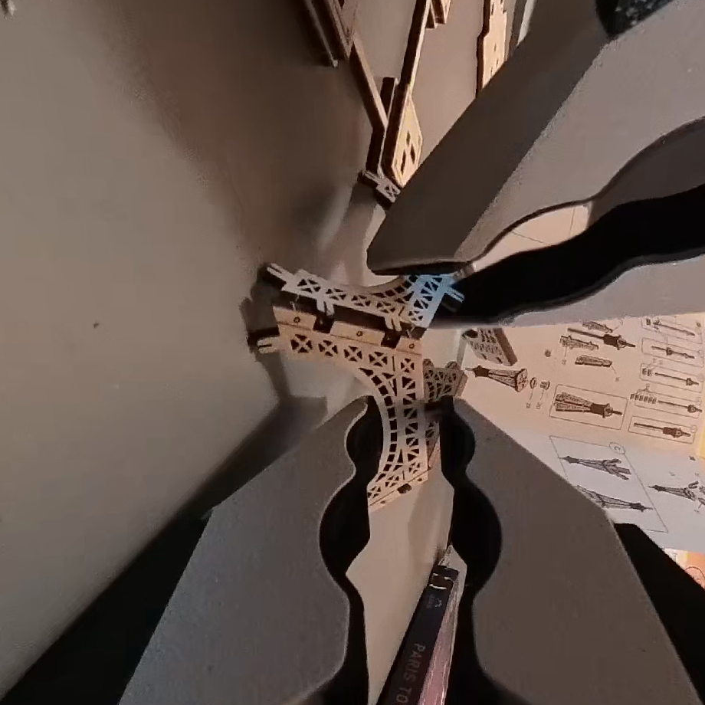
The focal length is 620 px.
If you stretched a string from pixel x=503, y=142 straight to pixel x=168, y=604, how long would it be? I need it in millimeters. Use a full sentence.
Taking depth into account, pixel x=503, y=142 and pixel x=168, y=604 are 85 millimetres apart.

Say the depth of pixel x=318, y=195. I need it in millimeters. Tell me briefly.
The camera sees pixel x=318, y=195 at a depth of 137 millimetres.

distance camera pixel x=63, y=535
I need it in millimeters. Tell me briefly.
The photo places pixel x=63, y=535 at a depth of 76 millimetres.

